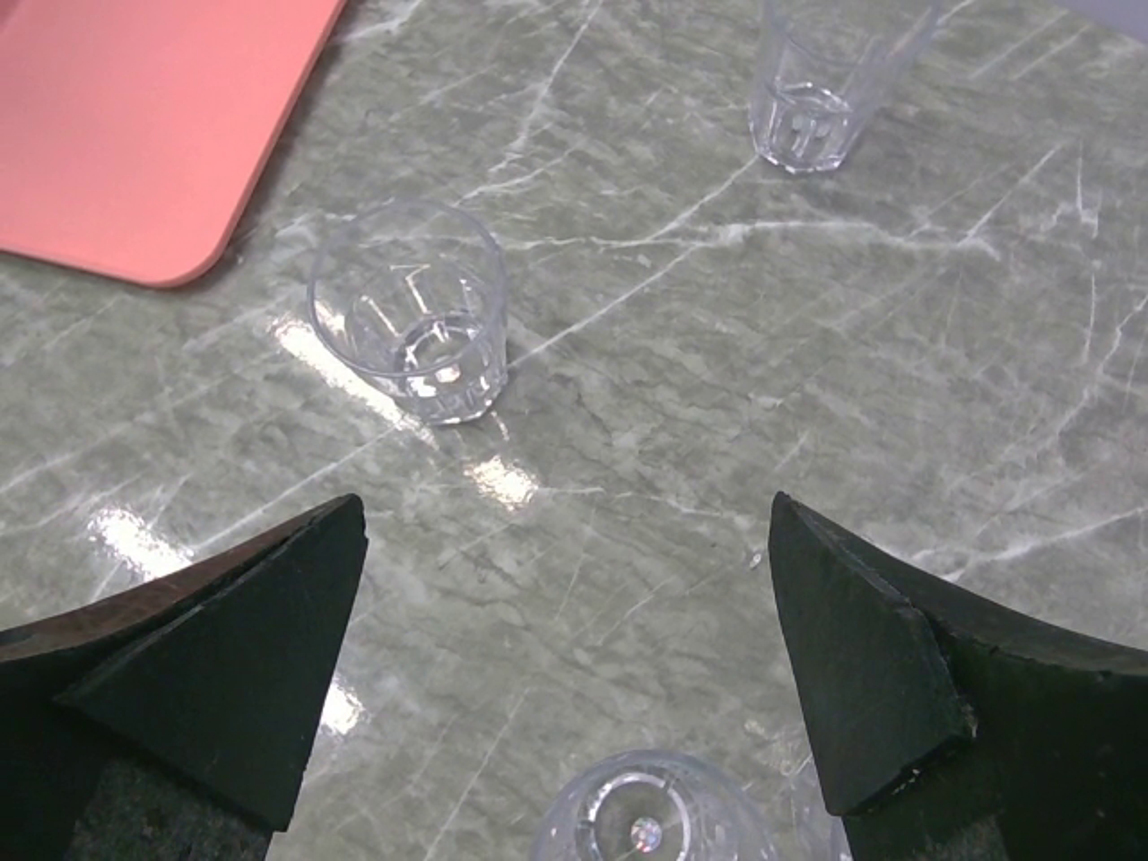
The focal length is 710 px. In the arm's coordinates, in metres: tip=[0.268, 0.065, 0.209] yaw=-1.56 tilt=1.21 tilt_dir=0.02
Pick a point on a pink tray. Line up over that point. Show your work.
Pink tray: at (146, 108)
Where the gripper would land: (587, 604)
Gap right in the picture ≈ -0.275 m
Gap up in the picture ≈ 0.298 m
Picture right, in the arm's axes = (cos(yaw), sin(yaw)) = (cos(-1.56), sin(-1.56)) = (0.011, -1.000)
Picture up, in the arm's axes = (-sin(yaw), cos(yaw)) = (1.000, 0.011)
Move = gap right × picture right + gap up × picture up = -0.275 × (0.011, -1.000) + 0.298 × (1.000, 0.011) = (0.295, 0.278) m
Target = tip + move = (0.268, 0.065) + (0.295, 0.278) = (0.563, 0.343) m
Distance to move = √(0.295² + 0.278²) = 0.405 m
Lined up before moving (within 0.02 m)? 0.405 ≥ 0.02, so no
